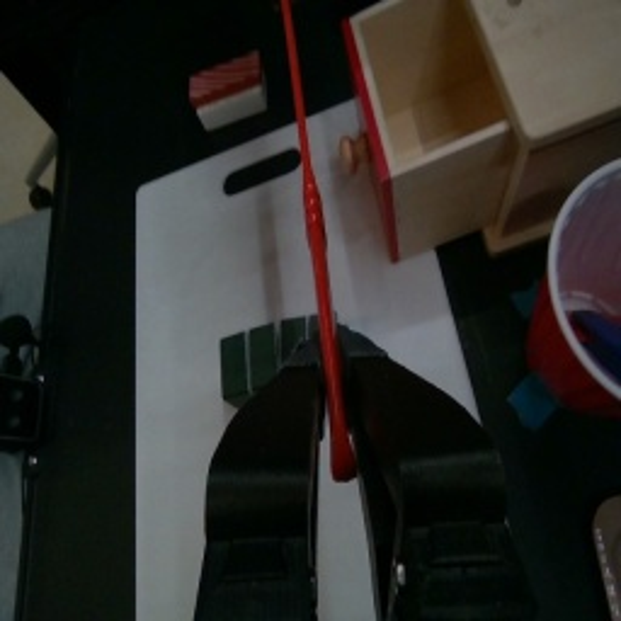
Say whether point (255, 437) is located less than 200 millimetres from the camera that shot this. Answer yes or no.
yes

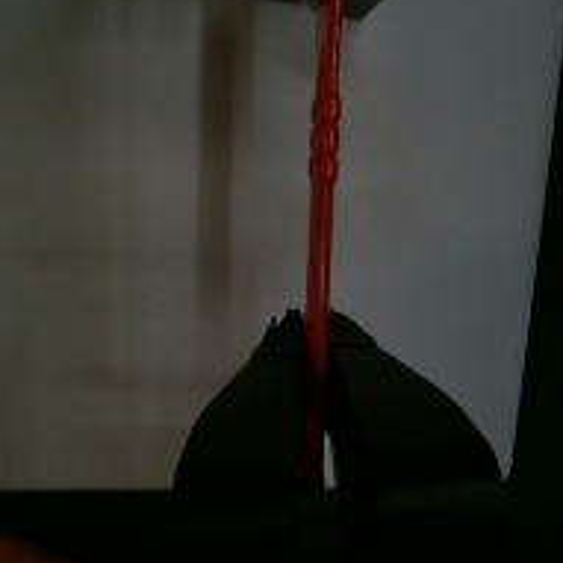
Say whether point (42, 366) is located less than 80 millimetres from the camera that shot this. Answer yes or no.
no

